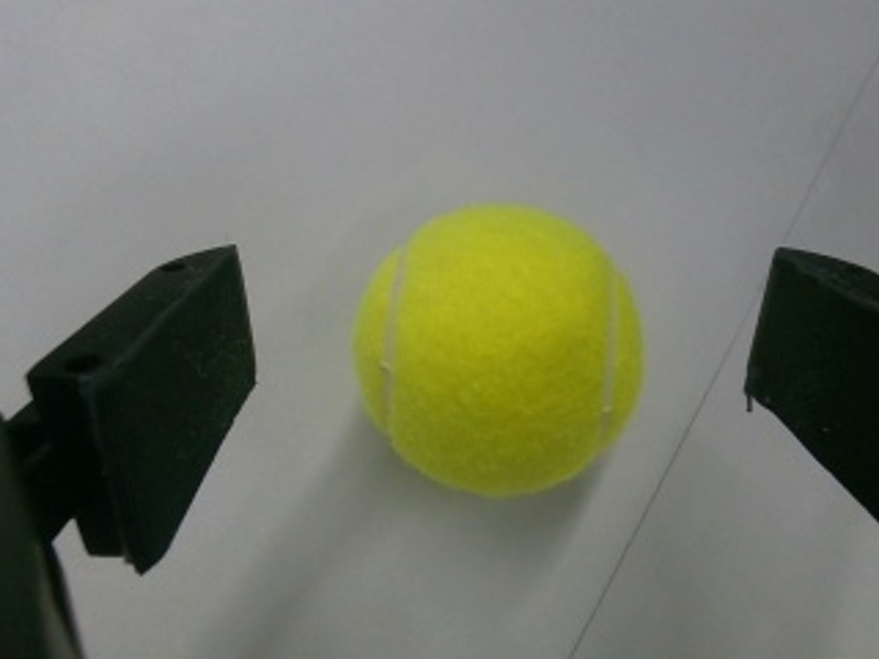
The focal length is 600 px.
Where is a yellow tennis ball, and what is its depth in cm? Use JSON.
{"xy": [498, 352], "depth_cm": 10.9}
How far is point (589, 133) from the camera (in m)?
0.224
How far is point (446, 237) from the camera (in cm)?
12.0
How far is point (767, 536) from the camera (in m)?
0.166
